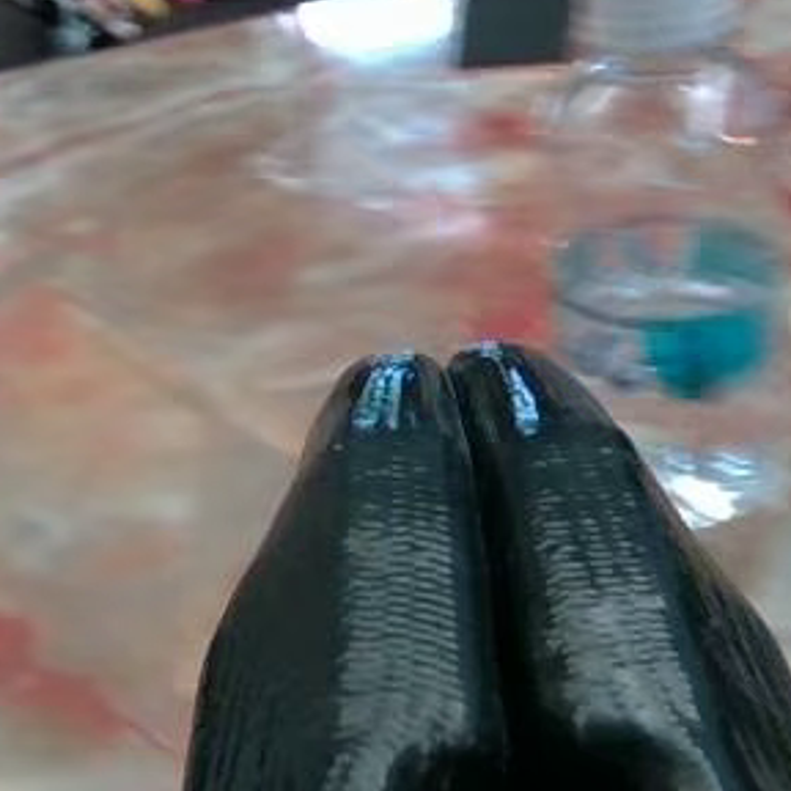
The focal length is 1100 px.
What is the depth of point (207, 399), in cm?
36.3
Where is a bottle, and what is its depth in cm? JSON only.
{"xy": [663, 254], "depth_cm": 23.6}
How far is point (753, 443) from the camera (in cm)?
26.6
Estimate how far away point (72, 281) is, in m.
0.467
